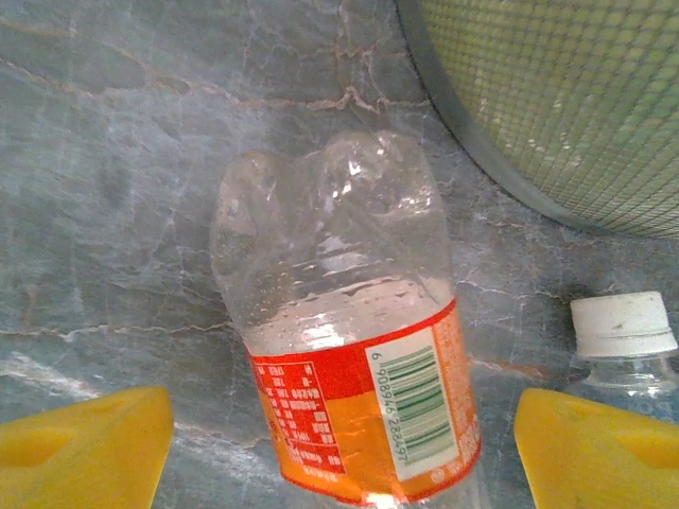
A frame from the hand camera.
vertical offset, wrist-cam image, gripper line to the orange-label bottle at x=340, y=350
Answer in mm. Up by 13 millimetres.
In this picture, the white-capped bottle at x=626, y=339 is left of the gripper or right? Right.
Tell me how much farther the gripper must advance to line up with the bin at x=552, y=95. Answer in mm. 44 millimetres.
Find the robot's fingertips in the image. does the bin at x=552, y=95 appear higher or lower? Higher.
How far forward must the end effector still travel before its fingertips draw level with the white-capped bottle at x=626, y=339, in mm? 46 millimetres.
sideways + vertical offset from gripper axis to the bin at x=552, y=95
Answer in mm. Right by 53 millimetres and up by 62 millimetres.
